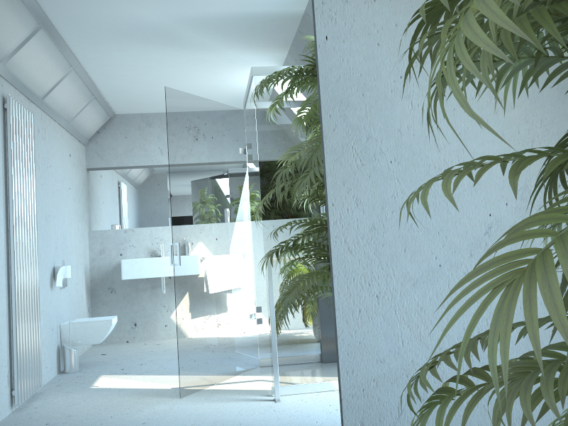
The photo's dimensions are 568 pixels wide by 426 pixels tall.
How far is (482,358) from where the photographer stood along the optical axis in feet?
6.00

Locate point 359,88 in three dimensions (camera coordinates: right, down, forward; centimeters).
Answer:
(22, -37, 183)

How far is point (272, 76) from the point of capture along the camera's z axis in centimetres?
182

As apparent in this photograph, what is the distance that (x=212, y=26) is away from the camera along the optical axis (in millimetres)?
1806

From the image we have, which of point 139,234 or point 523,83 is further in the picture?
point 139,234

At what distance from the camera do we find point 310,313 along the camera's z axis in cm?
179

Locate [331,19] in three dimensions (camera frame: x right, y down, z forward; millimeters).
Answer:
(140, -571, 1833)

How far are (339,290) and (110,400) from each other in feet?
2.26

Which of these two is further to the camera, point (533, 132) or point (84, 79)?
point (533, 132)

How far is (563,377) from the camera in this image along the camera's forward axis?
2.29 feet

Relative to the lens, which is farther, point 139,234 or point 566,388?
point 139,234

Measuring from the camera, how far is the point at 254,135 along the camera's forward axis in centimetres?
180

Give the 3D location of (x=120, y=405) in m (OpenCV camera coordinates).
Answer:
(-0.44, 0.52, 1.72)

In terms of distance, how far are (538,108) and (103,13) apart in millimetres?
1315

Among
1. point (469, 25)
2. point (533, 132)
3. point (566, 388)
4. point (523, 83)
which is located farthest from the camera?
point (533, 132)

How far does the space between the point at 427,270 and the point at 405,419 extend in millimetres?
425

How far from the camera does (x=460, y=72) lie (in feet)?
3.33

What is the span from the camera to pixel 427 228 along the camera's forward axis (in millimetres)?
1830

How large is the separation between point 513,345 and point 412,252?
0.40m

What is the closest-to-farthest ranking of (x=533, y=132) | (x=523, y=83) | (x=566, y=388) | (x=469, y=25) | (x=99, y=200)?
(x=469, y=25) → (x=566, y=388) → (x=523, y=83) → (x=99, y=200) → (x=533, y=132)

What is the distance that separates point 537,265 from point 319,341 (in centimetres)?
125

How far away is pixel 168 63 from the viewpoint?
1785mm

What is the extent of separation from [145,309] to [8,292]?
0.36 meters
